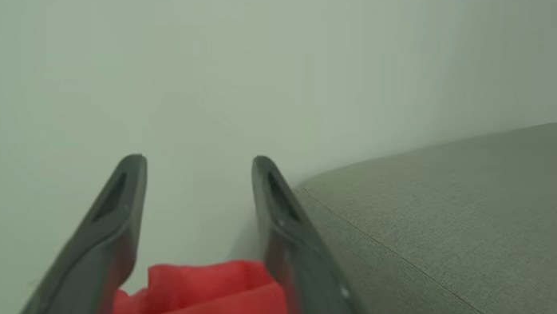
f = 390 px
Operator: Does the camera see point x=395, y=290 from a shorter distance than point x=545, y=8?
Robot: yes
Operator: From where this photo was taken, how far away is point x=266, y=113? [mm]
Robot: 635 mm from the camera.
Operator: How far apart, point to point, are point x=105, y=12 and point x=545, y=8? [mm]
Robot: Estimated: 974 mm.
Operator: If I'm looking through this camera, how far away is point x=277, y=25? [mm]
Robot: 578 mm or so.
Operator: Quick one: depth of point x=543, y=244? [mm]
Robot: I'd estimate 554 mm.
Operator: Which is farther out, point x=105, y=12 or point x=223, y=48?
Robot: Point x=223, y=48 is farther.
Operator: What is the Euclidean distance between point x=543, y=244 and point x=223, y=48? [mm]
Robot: It comes to 481 mm.
